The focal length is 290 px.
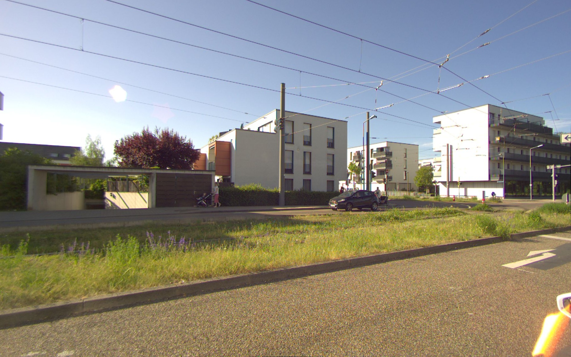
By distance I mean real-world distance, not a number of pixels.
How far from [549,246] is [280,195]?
18.6 meters

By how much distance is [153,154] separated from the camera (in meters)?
26.1

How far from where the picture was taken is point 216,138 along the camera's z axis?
32.2 metres

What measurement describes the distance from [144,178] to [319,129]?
18.1 metres

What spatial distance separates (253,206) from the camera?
2133cm

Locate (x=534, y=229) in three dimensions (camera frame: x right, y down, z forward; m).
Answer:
(7.96, 1.51, 9.45)

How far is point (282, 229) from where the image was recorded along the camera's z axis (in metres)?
10.1

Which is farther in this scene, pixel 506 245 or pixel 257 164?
pixel 257 164

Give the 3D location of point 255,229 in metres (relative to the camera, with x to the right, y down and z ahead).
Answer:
(-1.07, 1.56, 9.74)

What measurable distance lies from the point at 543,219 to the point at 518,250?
506 cm

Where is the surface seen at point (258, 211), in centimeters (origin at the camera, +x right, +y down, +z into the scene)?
(-166, 171, 1680)

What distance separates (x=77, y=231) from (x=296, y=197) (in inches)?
718

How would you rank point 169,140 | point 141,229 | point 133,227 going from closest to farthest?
1. point 141,229
2. point 133,227
3. point 169,140

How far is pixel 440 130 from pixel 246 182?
4974cm

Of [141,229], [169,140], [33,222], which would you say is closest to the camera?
[141,229]

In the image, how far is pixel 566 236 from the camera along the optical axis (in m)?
8.53

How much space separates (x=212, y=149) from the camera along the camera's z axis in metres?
29.8

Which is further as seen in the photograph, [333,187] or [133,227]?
[333,187]

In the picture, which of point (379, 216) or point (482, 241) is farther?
point (379, 216)

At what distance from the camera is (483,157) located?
5321 cm

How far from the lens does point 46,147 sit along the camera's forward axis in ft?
195

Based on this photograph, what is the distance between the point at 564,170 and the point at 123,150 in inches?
3543

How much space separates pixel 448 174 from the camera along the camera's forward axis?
58.9 m
